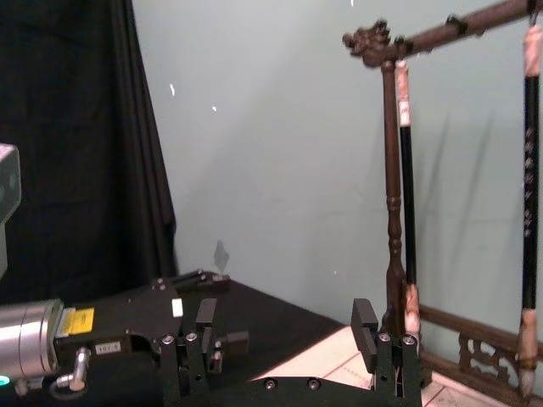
Depth check: is the surface at column 208, row 199 in front of the tall dark wooden brush rack at column 392, row 213 from the camera's point of view? (Y/N)
N
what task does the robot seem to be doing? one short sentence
The robot seems to be working with the brushes hanging on a wooden rack.
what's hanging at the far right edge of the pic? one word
brush
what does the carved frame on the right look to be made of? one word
wood
